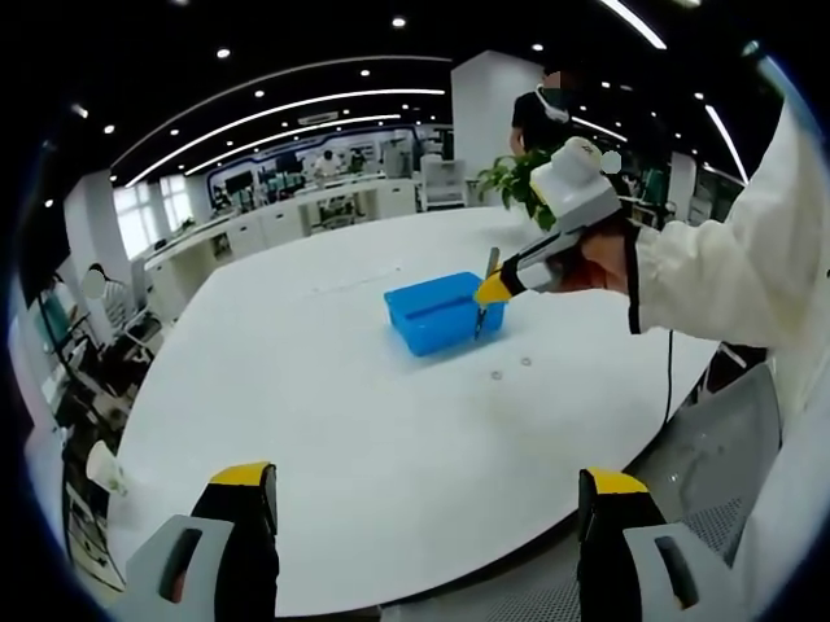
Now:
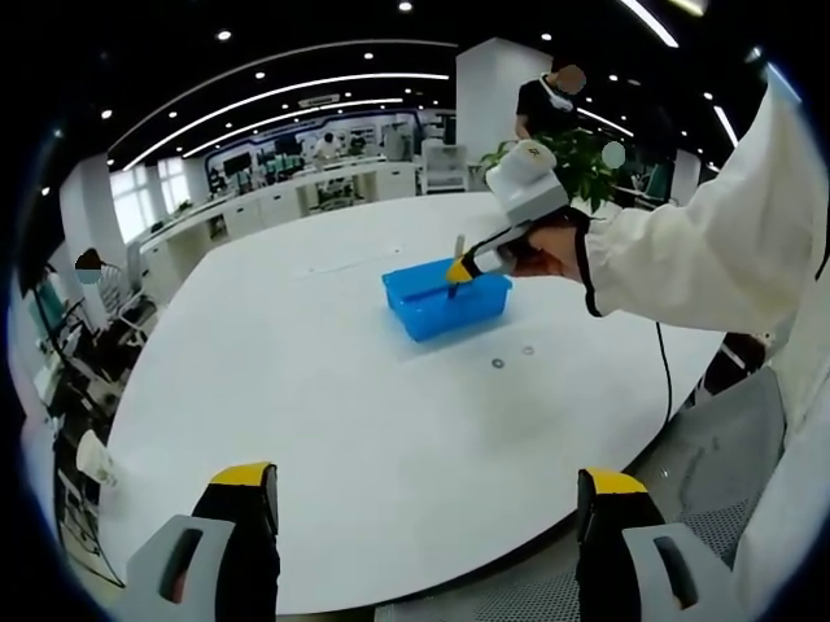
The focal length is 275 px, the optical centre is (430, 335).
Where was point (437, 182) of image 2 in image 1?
[437, 197]
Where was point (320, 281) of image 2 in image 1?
[325, 300]
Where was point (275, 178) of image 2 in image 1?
[277, 196]
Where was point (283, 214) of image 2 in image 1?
[285, 232]
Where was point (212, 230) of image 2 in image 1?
[215, 248]
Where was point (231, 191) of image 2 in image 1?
[233, 209]
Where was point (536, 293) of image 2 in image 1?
[535, 307]
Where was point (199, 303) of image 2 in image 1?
[206, 322]
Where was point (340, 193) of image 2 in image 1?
[341, 211]
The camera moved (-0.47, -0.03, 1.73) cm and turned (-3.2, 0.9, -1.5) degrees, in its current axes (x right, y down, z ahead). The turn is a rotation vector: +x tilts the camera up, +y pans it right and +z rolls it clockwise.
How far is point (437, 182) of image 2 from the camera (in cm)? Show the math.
Match in image 1: (437, 197)
Lens distortion: too large to triangulate
Estimated depth ≈ 245.0 cm
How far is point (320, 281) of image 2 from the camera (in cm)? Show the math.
Match in image 1: (325, 300)
Lens distortion: small
Corrected for the turn = (325, 300) rotated by (3.2, -0.9, 1.5) degrees = (320, 281)
Disparity in x = 320 - 320 = 0 px, too small to triangulate
Estimated depth ≈ 51.6 cm
